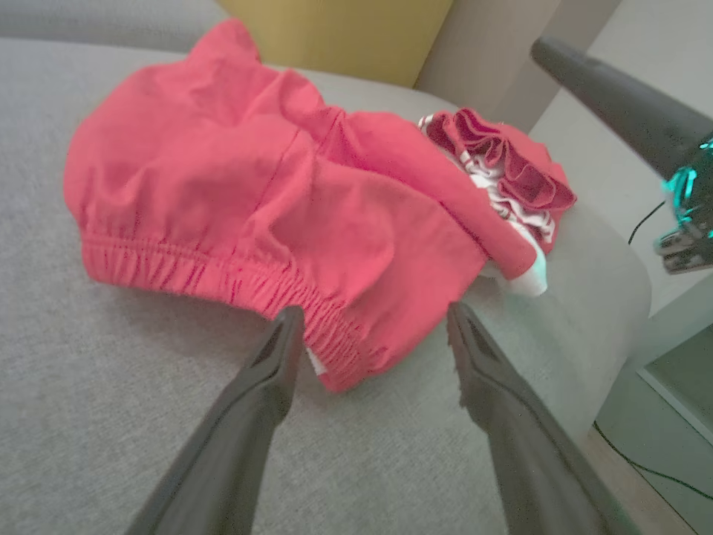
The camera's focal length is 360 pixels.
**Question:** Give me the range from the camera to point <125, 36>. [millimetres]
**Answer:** 459 millimetres.

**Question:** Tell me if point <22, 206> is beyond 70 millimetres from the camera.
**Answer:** Yes.

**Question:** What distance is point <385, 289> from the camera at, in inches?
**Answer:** 6.7 inches.

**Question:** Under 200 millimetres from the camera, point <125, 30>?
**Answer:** No.

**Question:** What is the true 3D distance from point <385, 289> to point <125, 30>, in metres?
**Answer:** 0.514 metres.

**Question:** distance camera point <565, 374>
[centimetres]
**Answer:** 25.1 centimetres.

